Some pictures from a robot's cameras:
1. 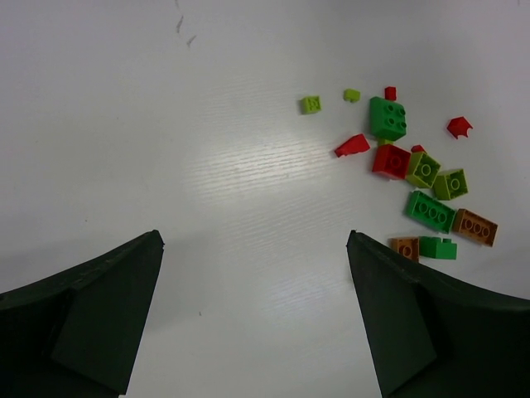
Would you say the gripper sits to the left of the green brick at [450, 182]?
yes
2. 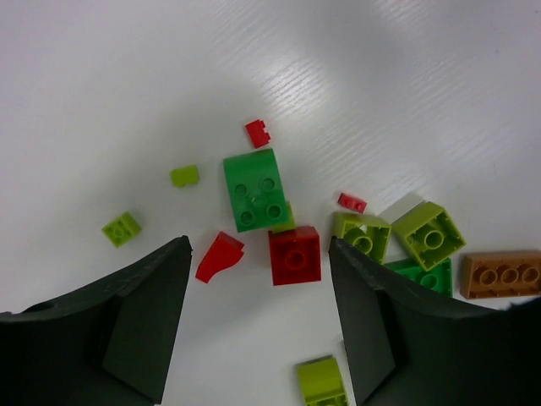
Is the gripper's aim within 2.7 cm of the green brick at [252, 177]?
yes
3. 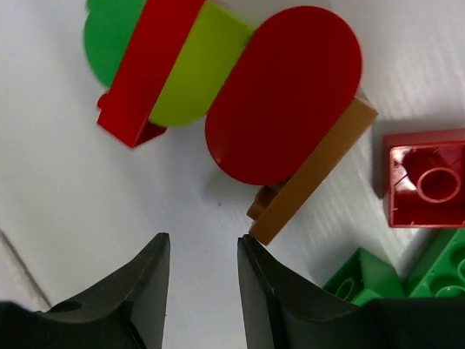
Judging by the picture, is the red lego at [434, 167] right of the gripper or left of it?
right
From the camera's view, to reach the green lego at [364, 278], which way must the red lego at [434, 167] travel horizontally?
left
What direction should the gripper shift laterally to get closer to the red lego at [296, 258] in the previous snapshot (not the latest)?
right
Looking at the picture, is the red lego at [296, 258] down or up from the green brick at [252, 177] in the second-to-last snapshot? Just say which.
down
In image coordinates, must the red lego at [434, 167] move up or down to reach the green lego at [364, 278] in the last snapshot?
down
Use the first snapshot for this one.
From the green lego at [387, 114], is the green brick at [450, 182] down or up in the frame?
down
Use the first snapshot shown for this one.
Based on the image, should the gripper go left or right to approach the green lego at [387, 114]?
right
